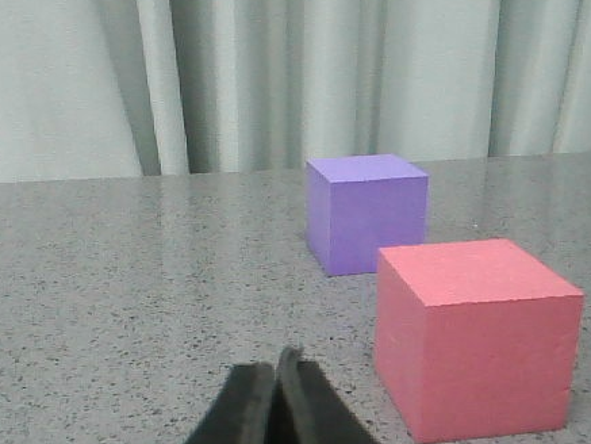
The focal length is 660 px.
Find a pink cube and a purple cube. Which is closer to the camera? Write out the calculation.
Pink cube: pixel (474, 336), depth: about 23.9 cm
Purple cube: pixel (364, 211), depth: about 39.1 cm
Compare the depths: 23.9 < 39.1
Closer to the camera: pink cube
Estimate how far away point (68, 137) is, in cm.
60.9
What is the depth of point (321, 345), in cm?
32.4
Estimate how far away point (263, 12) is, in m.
0.604
